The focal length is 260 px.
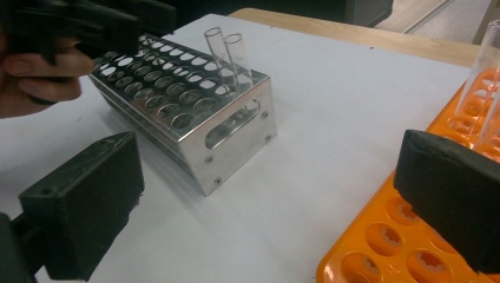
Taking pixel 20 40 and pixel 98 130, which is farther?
pixel 98 130

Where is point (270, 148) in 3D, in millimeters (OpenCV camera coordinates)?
(22, 8, 267)

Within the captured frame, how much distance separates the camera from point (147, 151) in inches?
11.72

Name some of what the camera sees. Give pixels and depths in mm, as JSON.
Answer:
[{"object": "tube", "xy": [484, 76], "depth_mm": 160}]

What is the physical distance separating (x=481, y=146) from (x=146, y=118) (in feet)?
0.81

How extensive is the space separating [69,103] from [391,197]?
46.8cm

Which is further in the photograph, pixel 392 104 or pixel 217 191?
pixel 392 104

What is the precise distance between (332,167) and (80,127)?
340mm

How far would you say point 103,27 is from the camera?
0.16 m

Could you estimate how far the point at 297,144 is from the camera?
0.868ft

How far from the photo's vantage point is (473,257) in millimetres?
62

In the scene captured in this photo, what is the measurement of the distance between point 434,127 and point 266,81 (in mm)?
136

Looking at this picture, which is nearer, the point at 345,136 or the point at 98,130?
the point at 345,136

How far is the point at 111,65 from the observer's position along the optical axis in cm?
30.9

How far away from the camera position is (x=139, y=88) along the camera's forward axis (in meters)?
0.26

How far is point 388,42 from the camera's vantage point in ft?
1.36

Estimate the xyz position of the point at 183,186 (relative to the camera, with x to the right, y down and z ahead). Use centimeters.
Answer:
(-6.5, 4.5, 25.2)

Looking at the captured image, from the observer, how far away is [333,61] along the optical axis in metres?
0.36
